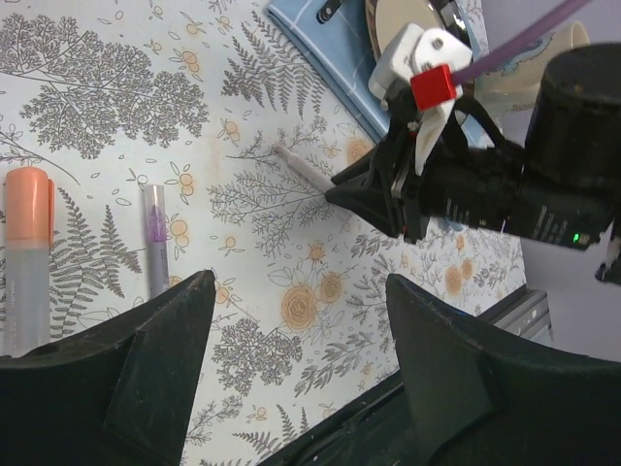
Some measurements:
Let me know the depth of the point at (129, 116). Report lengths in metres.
The point at (129, 116) sits 0.260 m from the camera.
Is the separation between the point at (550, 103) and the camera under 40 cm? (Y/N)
Y
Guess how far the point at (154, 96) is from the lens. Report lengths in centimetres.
The z-distance from the camera to the point at (154, 96) is 27.2 cm.
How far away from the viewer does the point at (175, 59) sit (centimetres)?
The point at (175, 59) lies at roughly 28.3 cm from the camera.
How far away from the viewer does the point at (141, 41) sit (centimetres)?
Seen from the camera, the point at (141, 41) lies at a depth of 26.8 cm.
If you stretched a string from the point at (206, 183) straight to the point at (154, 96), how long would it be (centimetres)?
From the point at (206, 183) to the point at (154, 96) it is 7.1 cm.
